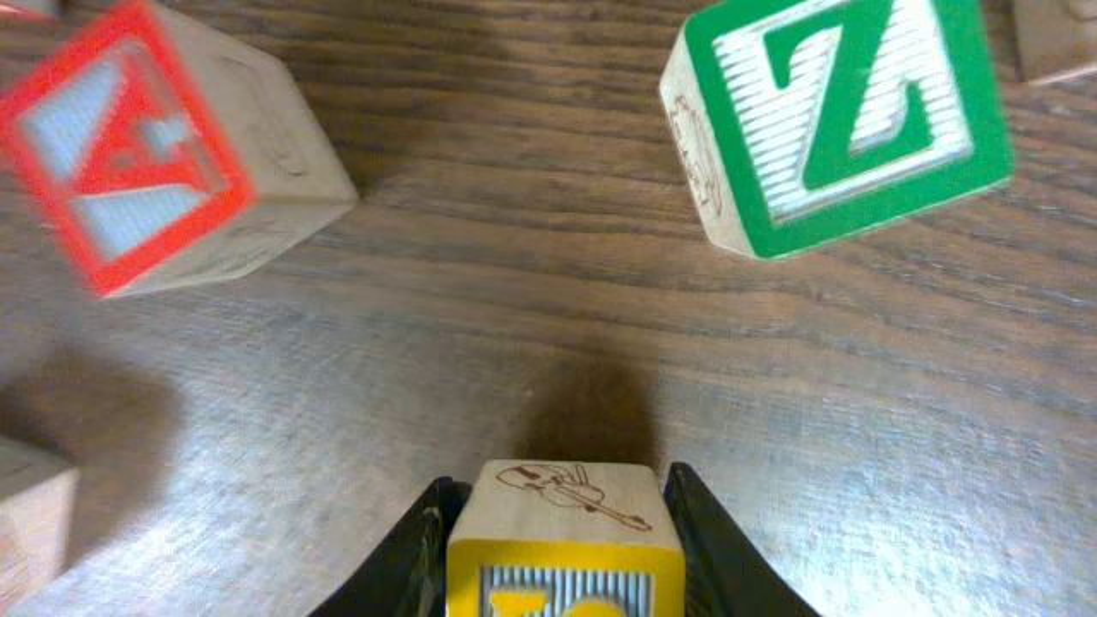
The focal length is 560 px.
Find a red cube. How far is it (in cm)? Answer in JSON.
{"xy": [155, 146], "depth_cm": 7.6}
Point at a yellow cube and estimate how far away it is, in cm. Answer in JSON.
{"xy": [552, 503], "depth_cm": 8.2}
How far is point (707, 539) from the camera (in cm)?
6.9
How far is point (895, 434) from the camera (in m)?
0.101
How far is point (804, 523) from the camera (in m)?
0.106
